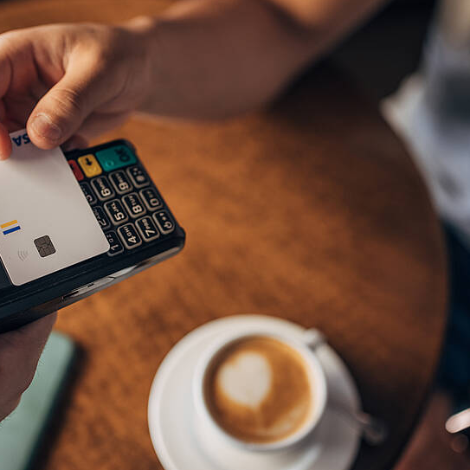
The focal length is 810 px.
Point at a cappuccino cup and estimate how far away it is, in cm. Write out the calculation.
Pixel: (260, 389)
Edge pixels: (192, 384), (325, 395)
Apparent size = sqrt((325 - 192)^2 + (395 - 384)^2) = 133 px
Real size ≈ 8.8 cm
Distance from the camera = focal length * real size / apparent size = 810 * 8.8 / 133 = 53.6 cm
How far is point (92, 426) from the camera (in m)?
0.569
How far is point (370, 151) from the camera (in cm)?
69.0
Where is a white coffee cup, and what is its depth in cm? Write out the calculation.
Pixel: (305, 358)
Edge pixels: (194, 405), (322, 370)
Apparent size = sqrt((322 - 194)^2 + (405 - 370)^2) = 133 px
Real size ≈ 8.7 cm
Distance from the camera = focal length * real size / apparent size = 810 * 8.7 / 133 = 53.0 cm
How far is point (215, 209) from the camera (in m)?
0.653
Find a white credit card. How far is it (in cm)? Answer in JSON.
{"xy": [31, 209], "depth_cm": 41.9}
